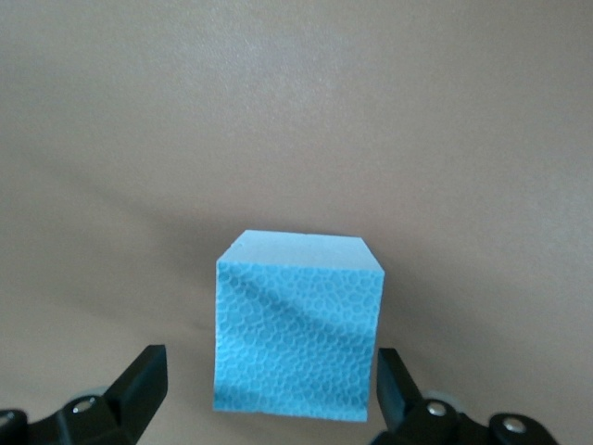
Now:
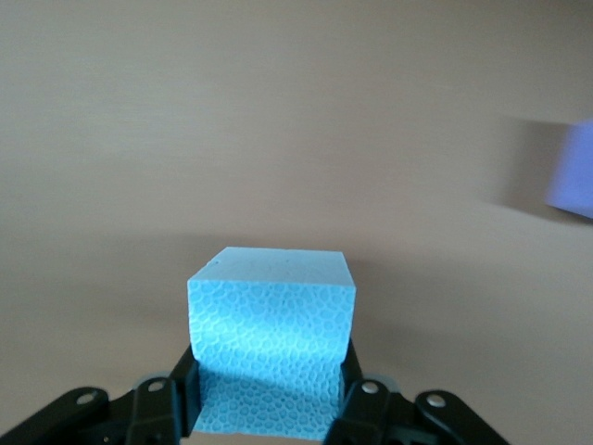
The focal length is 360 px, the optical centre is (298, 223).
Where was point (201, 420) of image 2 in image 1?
moved
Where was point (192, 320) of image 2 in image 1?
moved
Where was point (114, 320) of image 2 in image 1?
[398, 221]
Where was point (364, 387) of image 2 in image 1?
on the gripper
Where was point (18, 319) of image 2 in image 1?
[273, 186]
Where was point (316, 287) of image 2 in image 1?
moved
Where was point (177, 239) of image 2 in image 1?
[522, 131]
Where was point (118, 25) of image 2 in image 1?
out of view
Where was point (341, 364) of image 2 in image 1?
on the gripper
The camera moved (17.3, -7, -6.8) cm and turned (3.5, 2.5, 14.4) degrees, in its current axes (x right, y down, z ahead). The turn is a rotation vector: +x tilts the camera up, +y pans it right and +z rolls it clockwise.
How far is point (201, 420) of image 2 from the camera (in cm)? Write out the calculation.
In image 1: it moved, so can't triangulate
Depth by eye ≈ 13.5 cm
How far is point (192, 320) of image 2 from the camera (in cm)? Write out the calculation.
In image 1: it moved, so can't triangulate
Depth by eye ≈ 12.9 cm
